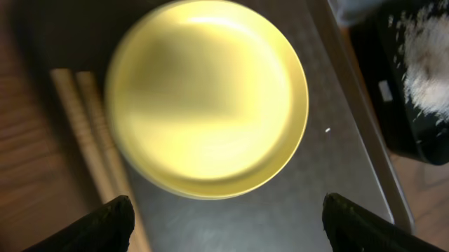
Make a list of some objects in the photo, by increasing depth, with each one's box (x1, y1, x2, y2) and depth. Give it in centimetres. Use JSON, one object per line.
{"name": "wooden chopstick", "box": [51, 69, 151, 252], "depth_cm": 20.5}
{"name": "yellow plate", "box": [106, 0, 309, 199], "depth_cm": 22.6}
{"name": "black container", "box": [350, 0, 449, 165], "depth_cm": 23.8}
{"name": "black tray", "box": [13, 0, 413, 252], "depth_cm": 25.8}

